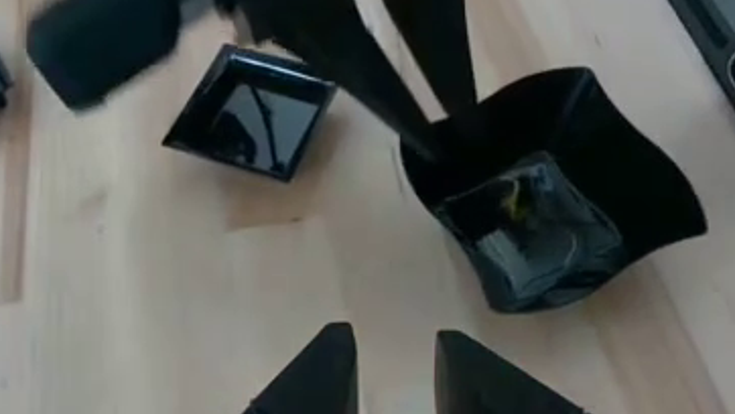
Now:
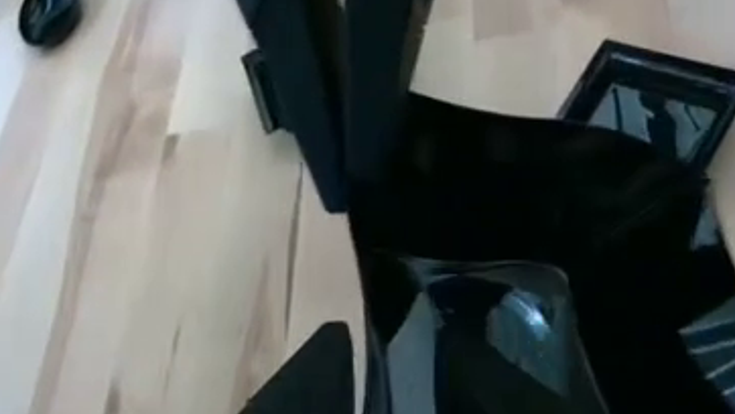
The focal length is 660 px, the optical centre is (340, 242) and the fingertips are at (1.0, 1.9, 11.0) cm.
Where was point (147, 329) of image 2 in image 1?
out of view
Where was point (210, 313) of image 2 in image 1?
out of view
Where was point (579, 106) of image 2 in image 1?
[205, 104]
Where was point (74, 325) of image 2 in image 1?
out of view
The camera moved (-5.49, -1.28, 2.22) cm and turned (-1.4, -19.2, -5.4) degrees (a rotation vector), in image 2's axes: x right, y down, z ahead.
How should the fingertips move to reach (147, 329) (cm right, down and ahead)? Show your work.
Match in image 1: out of view, so can't triangulate
Depth ~ 31.1 cm
Right of the camera = (x - centre x) * depth / focal length = (147 - 340) * 31.1 / 660 = -9.1 cm
Down from the camera = (y - centre y) * depth / focal length = (329 - 242) * 31.1 / 660 = 4.1 cm
From the fingertips = (right, down, depth) - fingertips = (-9.1, 4.1, 31.1) - (1.0, 1.9, 11.0) = (-10.1, 2.2, 20.1) cm
Would the fingertips close on that exact spot? no
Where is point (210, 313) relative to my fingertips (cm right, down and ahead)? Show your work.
Match in image 1: out of view, so can't triangulate
Depth ~ 30.3 cm
Right of the camera = (x - centre x) * depth / focal length = (210 - 340) * 30.3 / 660 = -6.0 cm
Down from the camera = (y - centre y) * depth / focal length = (313 - 242) * 30.3 / 660 = 3.3 cm
From the fingertips = (right, down, depth) - fingertips = (-6.0, 3.3, 30.3) - (1.0, 1.9, 11.0) = (-7.0, 1.4, 19.3) cm
Would the fingertips close on that exact spot? no
